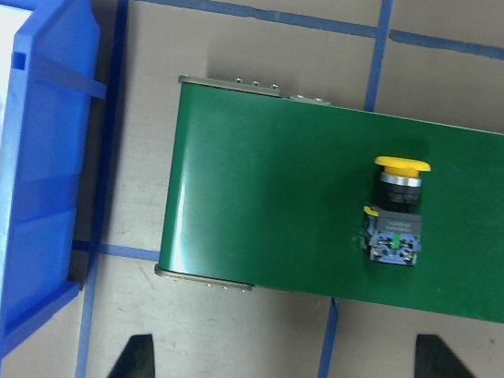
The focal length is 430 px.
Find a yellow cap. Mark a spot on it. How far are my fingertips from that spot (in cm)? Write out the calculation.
Where the fingertips would meet: at (288, 343), depth ≈ 16.0 cm
Yellow cap: at (397, 166), depth ≈ 32.1 cm
Forward = object depth − fingertip depth = 32.1 − 16.0 = 16.1 cm
Right of the fingertips ≈ 9.4 cm
Down from the fingertips ≈ -7.4 cm
Straight-line distance = √(forward² + right² + down²) = √(16.1² + 9.4² + (-7.4)²) = 20.1 cm
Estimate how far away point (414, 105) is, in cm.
40.3
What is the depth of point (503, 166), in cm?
34.0
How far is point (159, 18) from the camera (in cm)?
39.6
